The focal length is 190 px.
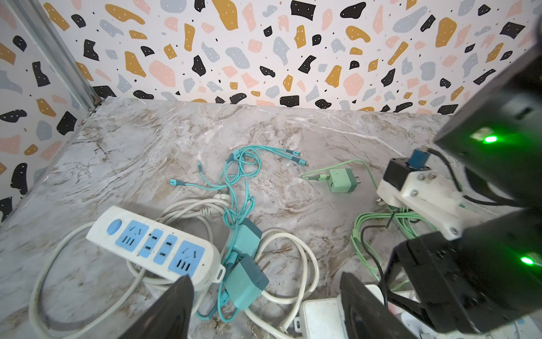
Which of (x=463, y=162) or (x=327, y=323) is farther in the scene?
(x=327, y=323)

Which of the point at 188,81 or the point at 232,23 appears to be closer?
the point at 232,23

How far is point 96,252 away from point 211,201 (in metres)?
0.17

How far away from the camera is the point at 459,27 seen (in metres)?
0.43

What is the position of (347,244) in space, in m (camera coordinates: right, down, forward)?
(0.132, 0.106, 0.315)

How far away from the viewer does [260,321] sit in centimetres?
22.8

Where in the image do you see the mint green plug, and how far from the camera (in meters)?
(342,181), 0.358 meters

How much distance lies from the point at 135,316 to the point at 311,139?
429mm

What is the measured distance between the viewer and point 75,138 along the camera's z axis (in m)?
0.40

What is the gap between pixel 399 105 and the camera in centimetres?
57.6

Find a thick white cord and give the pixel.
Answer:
(316, 269)

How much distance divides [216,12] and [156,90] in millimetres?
245

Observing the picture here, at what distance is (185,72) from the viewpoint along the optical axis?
0.48 meters

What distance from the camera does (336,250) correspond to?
307 millimetres

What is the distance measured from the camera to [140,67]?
465mm

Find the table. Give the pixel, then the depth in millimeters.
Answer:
[147,140], 411 millimeters

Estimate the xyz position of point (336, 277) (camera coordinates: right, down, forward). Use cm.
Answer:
(10.3, 14.2, 28.3)

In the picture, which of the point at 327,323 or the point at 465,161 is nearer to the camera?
the point at 465,161

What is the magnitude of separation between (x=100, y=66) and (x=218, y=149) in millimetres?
355

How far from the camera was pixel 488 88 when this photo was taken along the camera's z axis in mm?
109
